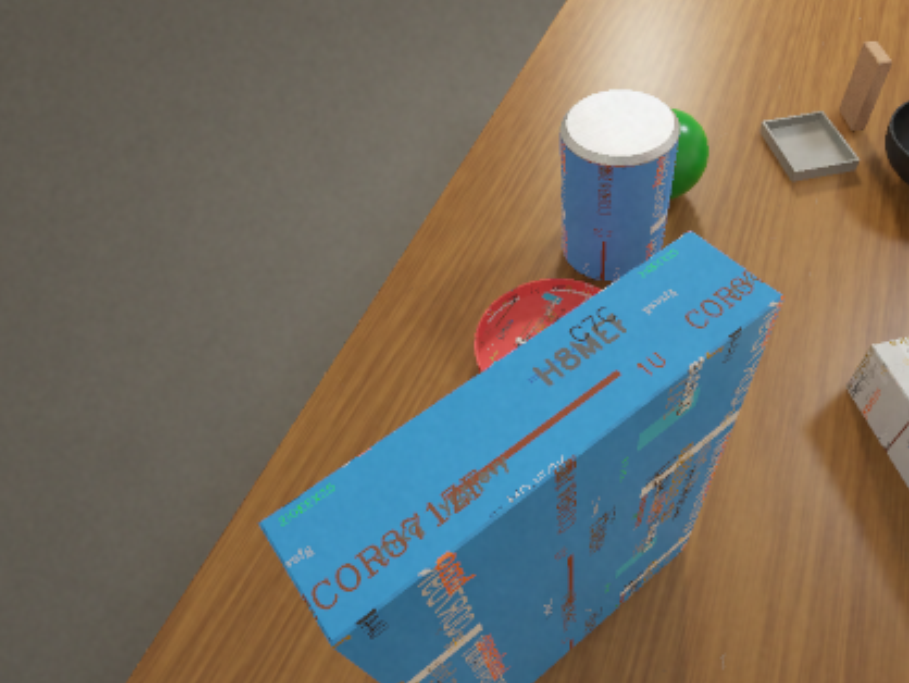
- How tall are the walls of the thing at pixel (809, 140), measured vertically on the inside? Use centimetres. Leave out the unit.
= 0.8
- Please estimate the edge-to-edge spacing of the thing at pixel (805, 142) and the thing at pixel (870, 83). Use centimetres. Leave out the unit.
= 1.9
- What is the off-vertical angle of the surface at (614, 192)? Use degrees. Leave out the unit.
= 0
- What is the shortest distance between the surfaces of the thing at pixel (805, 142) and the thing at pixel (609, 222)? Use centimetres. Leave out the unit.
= 12.5
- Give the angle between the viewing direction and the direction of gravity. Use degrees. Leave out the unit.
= 38
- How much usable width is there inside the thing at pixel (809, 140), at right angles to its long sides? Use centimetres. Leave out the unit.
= 5.0
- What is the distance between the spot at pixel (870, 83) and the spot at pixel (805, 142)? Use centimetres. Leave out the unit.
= 6.1
